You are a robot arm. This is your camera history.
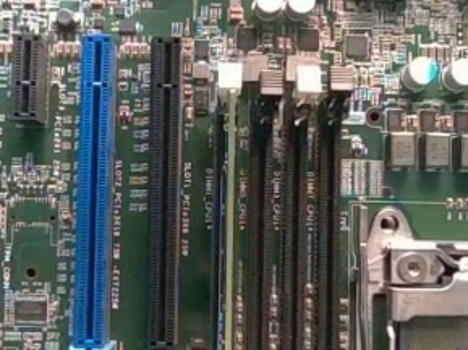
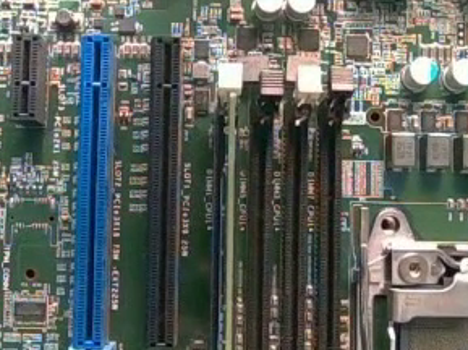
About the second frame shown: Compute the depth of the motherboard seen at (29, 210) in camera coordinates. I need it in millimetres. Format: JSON {"estimate_mm": 189}
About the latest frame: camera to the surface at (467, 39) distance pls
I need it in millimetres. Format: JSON {"estimate_mm": 201}
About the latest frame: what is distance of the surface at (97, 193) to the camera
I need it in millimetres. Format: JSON {"estimate_mm": 182}
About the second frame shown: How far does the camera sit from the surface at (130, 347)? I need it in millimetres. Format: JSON {"estimate_mm": 188}
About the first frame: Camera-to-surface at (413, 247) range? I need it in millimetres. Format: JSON {"estimate_mm": 191}
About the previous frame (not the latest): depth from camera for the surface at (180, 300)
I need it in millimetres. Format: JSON {"estimate_mm": 190}
